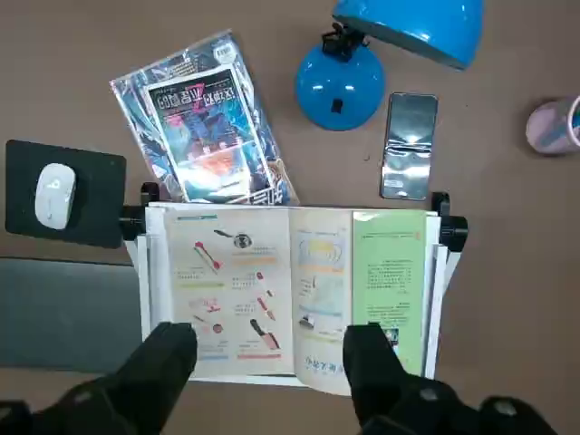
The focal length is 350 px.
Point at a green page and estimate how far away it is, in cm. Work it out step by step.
Location: (387, 237)
Endpoints: (353, 292), (421, 292)
Size in the image = 421 − 353 = 68 px
Actual size ≈ 8.5 cm
Distance = focal length × actual size ÷ size in the image = 350 × 8.5 ÷ 68 = 43.8 cm
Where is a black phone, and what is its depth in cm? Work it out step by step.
Location: (411, 118)
Endpoints: (403, 198), (414, 94)
Size in the image = √((414 − 403)² + (198 − 94)²) = 105 px
Actual size ≈ 16.5 cm
Distance = focal length × actual size ÷ size in the image = 350 × 16.5 ÷ 105 = 55.0 cm
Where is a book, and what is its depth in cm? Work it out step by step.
Location: (270, 283)
Endpoints: (299, 379), (302, 208)
Size in the image = √((302 − 299)² + (379 − 208)²) = 171 px
Actual size ≈ 23.9 cm
Distance = focal length × actual size ÷ size in the image = 350 × 23.9 ÷ 171 = 48.9 cm
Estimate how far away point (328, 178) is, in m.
0.583
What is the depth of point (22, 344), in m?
0.642
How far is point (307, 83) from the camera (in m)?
0.552
